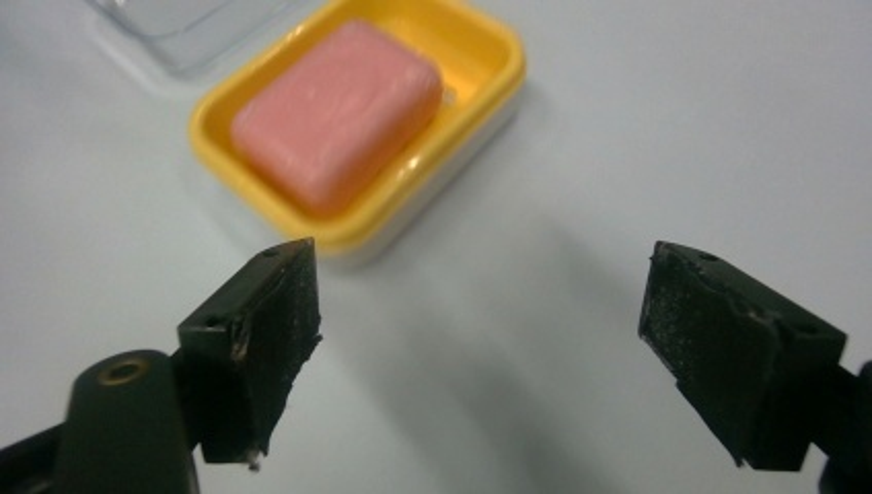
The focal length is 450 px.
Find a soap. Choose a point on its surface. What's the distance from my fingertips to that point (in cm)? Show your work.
Where the fingertips would meet: at (470, 272), depth ≈ 11.2 cm
Soap: at (334, 114), depth ≈ 17.0 cm
Forward = object depth - fingertip depth = 17.0 - 11.2 = 5.8 cm
Right of the fingertips ≈ -4.7 cm
Down from the fingertips ≈ -5.7 cm
Total distance = √(forward² + right² + down²) = √(5.8² + (-4.7)² + (-5.7)²) = 9.4 cm
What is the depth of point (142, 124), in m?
0.221
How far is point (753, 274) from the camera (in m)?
0.186
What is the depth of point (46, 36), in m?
0.246
